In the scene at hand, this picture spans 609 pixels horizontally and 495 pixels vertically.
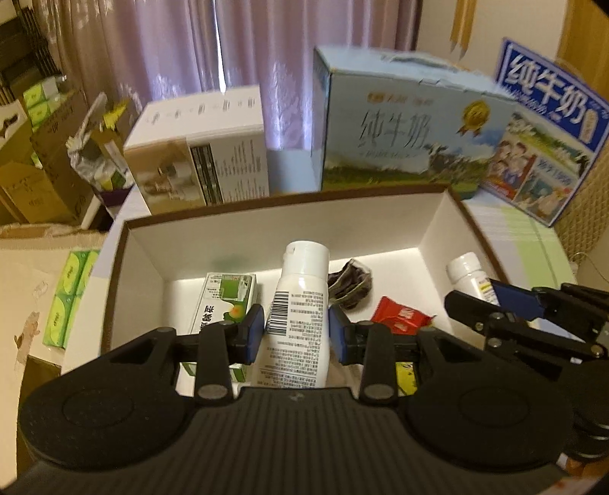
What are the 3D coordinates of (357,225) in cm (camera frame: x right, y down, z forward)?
(6.7, -1.7, 30.5)

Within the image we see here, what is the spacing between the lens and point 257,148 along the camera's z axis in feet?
1.08

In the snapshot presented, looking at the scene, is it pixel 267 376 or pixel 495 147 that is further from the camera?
pixel 495 147

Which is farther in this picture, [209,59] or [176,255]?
[209,59]

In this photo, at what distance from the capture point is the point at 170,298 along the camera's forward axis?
317mm

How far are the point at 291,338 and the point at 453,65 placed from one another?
16.77 inches

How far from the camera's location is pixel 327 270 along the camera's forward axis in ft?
0.52

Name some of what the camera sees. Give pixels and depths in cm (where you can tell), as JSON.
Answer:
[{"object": "dark blue milk case", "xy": [547, 129]}, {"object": "white carton", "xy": [205, 152], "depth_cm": 31.9}, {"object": "tall white lotion bottle", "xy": [300, 300], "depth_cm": 14.4}, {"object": "dark wrapper", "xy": [350, 283], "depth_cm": 28.5}, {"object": "light blue milk case", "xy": [403, 126], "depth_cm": 30.8}, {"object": "pill bottle", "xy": [466, 272], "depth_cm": 15.6}]

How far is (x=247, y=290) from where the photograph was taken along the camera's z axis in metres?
0.29

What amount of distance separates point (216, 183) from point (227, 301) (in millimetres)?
165

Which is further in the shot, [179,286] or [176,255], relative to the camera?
[179,286]

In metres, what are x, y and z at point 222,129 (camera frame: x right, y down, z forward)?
(-0.086, -0.131, 0.305)

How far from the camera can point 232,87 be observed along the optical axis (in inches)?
44.59

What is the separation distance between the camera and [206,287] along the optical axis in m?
0.29

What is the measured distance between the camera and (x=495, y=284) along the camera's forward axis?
15.3 cm

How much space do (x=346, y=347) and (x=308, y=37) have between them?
128.2 cm

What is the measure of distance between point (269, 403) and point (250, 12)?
131.1 cm

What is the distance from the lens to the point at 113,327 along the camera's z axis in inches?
7.36
